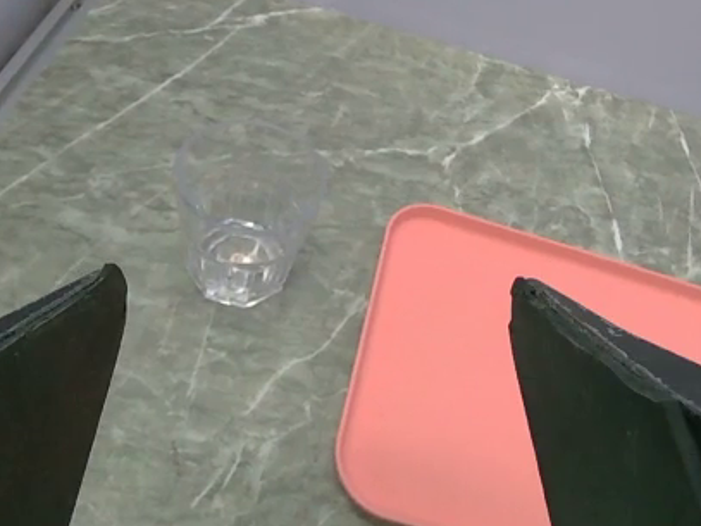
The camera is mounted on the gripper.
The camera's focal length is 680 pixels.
> how far is it the surface at (37, 273) to the surface at (519, 202)
A rough figure will do. Tell me briefly.
About 348 mm, straight-line.
> Calculate the distance from the surface at (533, 516) to the surface at (298, 123). A rough figure will do. Tell me briefly.
approx 321 mm
> how far away is the surface at (436, 318) from the surface at (31, 340)
A rough figure will do. Tell me briefly.
They're about 356 mm apart.
> Say the depth of the surface at (31, 340). A rough figure will do. Tell me briefly.
About 107 mm from the camera.
> what depth is the surface at (329, 295) at
A rough figure will do. Tell me briefly.
442 mm, roughly.
> what is the distance from camera to the surface at (519, 202) minus the distance to the surface at (533, 516)
A rough figure will do. Tell me briefly.
Just about 141 mm.
> distance from camera to the surface at (298, 123)? A rough figure will do. Tell me briefly.
527 mm, roughly.
> Depth reading at the surface at (436, 318)? A rough figure will do. Tell me briefly.
Close to 446 mm.
